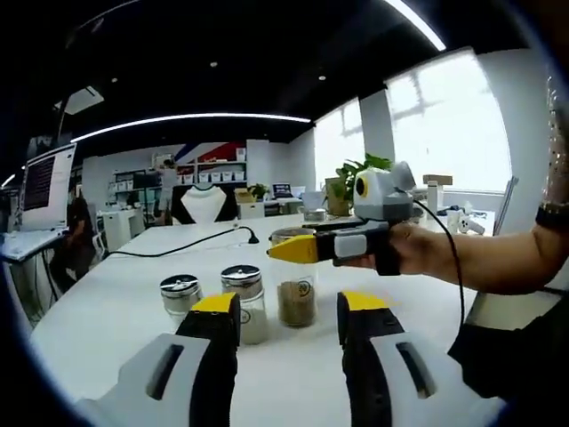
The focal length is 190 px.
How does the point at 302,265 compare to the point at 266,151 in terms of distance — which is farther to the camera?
the point at 266,151

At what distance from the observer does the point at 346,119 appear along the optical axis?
130.69 inches

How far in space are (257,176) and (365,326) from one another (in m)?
5.450

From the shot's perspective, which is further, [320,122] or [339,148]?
[320,122]

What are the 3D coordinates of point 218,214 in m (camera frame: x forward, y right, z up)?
(1.212, -0.490, -0.018)

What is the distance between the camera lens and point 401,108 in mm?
2113

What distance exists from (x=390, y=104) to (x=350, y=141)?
3.824 feet

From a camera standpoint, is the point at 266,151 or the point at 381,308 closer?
the point at 381,308

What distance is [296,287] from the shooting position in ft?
0.672

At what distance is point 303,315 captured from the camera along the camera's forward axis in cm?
21.0

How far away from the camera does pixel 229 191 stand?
51.12 inches

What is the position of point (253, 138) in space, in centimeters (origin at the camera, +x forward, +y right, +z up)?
(526.3, -109.5, 222.0)

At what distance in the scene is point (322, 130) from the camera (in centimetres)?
413.2

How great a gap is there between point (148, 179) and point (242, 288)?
393.7 centimetres

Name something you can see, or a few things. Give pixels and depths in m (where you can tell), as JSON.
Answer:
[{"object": "seasoning bottle", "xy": [297, 302], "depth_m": 0.207}, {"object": "white table", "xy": [115, 311]}, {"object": "black cable", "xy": [190, 244]}]

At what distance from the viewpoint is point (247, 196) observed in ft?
10.233

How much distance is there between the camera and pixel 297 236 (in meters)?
0.192

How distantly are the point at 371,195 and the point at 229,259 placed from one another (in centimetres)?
40.4
